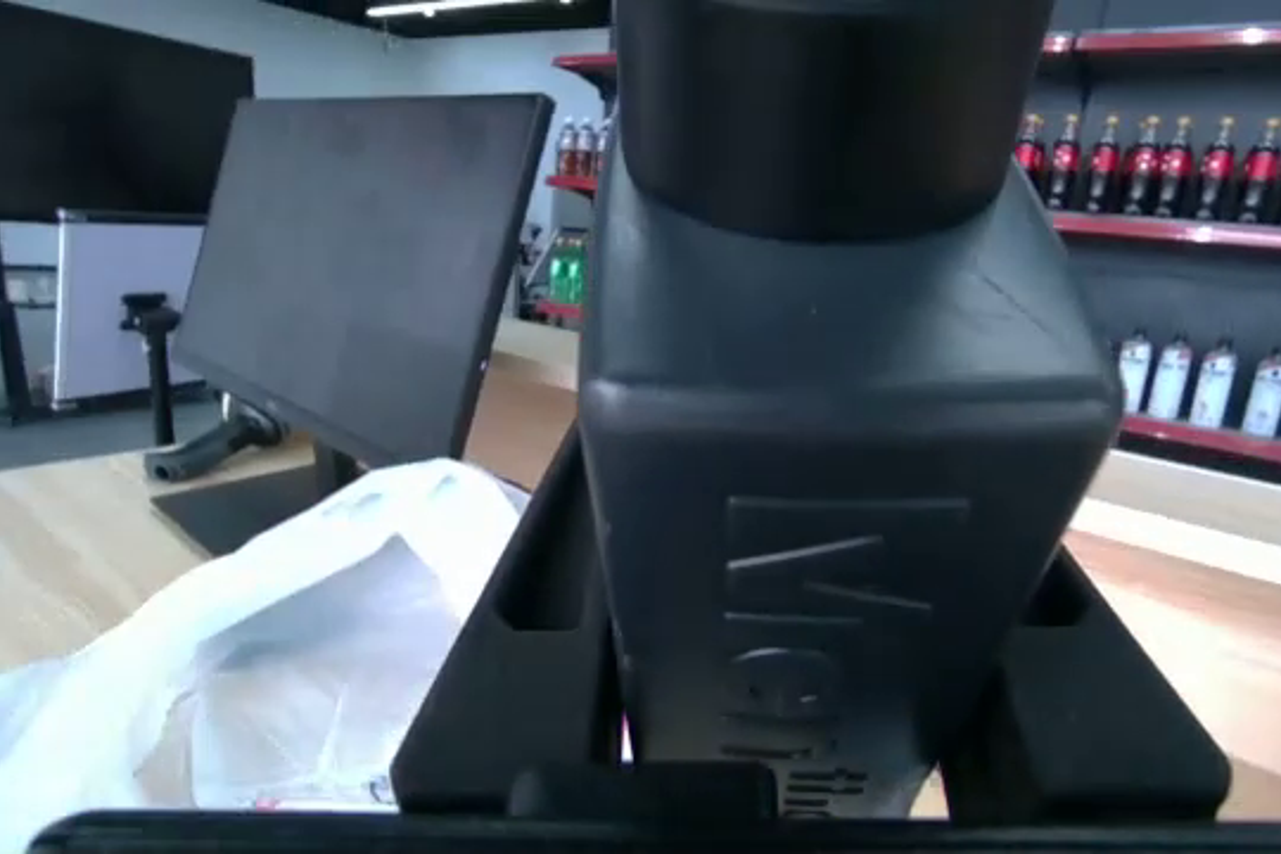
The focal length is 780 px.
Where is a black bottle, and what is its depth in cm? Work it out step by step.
Position in the image: (1215, 179)
Endpoints: (1211, 220), (1219, 121)
Size in the image = sqrt((1219 - 1211)**2 + (220 - 121)**2) = 99 px
True size ~ 20.0 cm
Distance from the camera = focal length * true size / size in the image = 780 * 20.0 / 99 = 157.6 cm
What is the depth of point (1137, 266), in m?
1.886
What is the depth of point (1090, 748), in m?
0.068
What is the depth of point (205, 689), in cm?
44.1
